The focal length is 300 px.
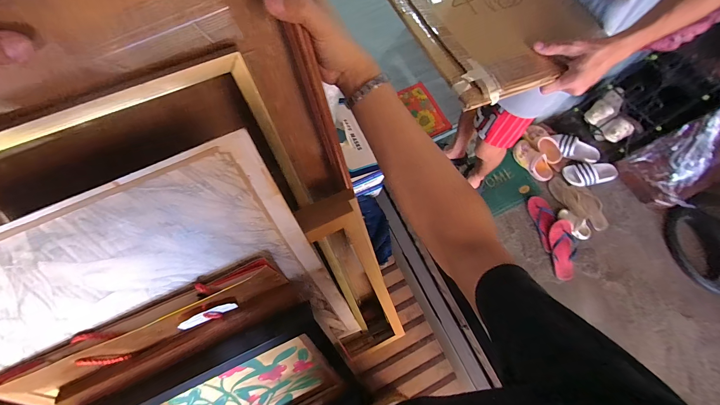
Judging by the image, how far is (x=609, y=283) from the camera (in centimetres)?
145.4

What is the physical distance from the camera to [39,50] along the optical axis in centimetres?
23.4

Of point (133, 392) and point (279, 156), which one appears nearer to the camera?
point (279, 156)

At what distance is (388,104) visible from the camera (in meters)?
0.322

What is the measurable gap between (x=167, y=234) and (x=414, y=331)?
52.2 cm

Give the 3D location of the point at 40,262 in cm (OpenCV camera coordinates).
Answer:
(-26.8, 5.0, 25.5)

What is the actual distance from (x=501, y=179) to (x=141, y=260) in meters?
1.576

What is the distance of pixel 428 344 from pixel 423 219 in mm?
398

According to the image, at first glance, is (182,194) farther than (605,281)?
No

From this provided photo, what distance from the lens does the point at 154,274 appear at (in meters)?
0.301

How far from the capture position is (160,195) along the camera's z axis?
10.16 inches

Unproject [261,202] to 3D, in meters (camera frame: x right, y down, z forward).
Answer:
(-0.095, 0.000, 0.293)

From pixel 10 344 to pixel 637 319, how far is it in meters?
2.041

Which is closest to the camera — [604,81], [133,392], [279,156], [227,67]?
[227,67]

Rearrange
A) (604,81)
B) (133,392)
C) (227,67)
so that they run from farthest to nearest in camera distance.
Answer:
(604,81) > (133,392) > (227,67)

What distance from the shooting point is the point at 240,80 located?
0.879 ft

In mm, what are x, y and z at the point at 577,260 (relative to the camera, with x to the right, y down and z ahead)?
(1044, 276, 1455)

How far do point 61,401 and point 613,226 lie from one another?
6.451 feet

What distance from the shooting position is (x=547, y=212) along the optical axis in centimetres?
148.1

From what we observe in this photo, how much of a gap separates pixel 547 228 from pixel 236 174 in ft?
5.171

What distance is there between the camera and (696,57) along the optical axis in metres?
1.303

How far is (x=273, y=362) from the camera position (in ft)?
1.611

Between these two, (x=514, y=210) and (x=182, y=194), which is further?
(x=514, y=210)
